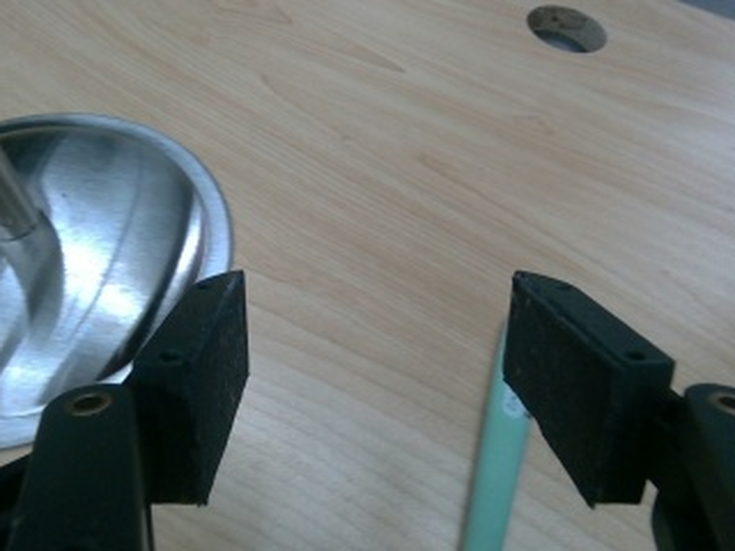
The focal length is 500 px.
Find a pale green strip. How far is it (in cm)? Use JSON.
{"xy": [499, 458], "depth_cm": 15.9}
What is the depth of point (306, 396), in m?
0.169
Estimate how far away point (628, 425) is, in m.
0.071
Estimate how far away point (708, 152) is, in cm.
25.6
